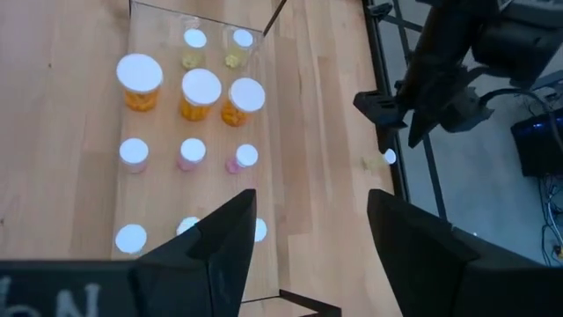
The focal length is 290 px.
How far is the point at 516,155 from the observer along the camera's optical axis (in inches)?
90.66

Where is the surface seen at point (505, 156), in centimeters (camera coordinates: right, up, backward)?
(177.3, 1.5, -222.8)

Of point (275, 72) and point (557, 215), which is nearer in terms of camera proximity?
point (275, 72)

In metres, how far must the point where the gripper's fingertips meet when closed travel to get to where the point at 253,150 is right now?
0.240

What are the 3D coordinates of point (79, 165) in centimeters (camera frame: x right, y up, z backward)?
(-25.1, -0.9, -35.5)

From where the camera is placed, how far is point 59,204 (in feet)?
1.101

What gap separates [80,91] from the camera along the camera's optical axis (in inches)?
14.86

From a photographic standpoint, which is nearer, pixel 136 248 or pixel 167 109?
pixel 136 248

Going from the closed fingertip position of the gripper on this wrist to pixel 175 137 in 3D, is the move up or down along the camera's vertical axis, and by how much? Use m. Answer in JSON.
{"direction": "up", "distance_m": 0.045}

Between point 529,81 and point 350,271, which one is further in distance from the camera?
point 350,271

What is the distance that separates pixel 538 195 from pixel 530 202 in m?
0.148

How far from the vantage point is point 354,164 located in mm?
540

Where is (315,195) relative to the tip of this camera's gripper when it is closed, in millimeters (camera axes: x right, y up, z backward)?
(49, -45, -376)

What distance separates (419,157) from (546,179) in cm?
138.0

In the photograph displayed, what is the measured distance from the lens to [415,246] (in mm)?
74

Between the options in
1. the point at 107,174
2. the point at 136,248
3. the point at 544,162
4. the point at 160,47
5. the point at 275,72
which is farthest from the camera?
the point at 544,162

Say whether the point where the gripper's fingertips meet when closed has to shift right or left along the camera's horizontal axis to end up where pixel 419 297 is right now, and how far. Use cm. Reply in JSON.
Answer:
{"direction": "right", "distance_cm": 2.5}

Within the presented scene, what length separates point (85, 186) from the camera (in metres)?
0.351

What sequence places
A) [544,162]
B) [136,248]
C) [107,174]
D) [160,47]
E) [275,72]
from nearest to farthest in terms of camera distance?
[136,248]
[107,174]
[160,47]
[275,72]
[544,162]

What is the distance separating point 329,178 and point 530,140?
2627 millimetres

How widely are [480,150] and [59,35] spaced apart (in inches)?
98.26

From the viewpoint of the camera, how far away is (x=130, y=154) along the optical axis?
0.939 ft

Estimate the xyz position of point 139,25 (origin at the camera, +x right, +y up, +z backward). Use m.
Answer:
(-0.194, 0.182, -0.390)

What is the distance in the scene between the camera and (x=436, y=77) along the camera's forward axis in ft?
1.136

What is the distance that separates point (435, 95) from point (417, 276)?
341 mm

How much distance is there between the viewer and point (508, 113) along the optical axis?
2.430 m
